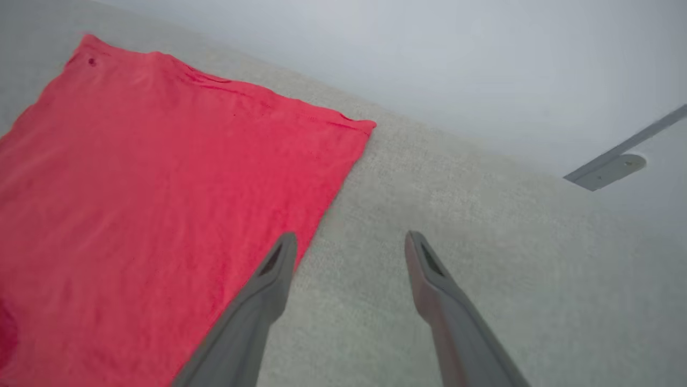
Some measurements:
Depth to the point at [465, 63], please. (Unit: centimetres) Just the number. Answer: 32.7
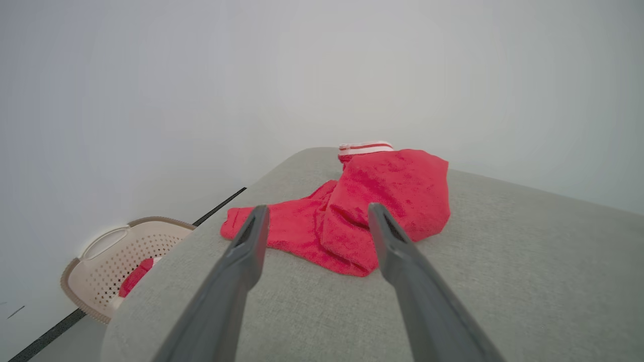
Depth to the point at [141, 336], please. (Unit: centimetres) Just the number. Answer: 20.7
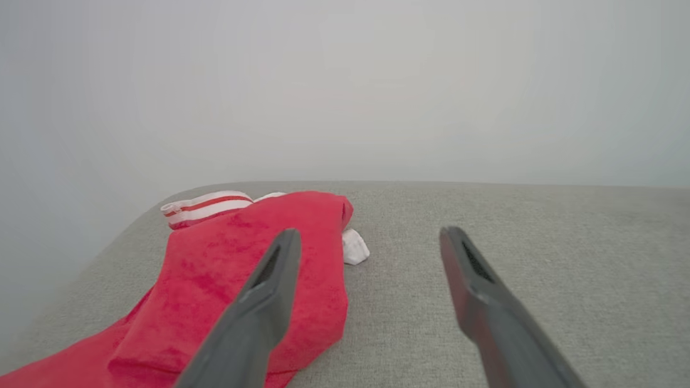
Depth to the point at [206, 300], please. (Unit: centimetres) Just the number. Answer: 22.1
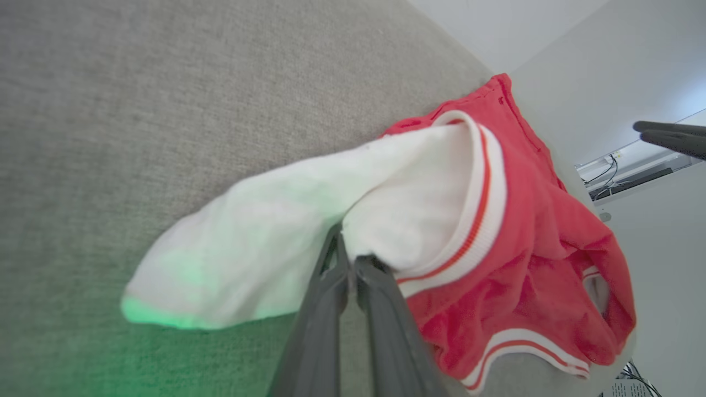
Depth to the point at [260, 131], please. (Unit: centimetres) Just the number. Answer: 11.2
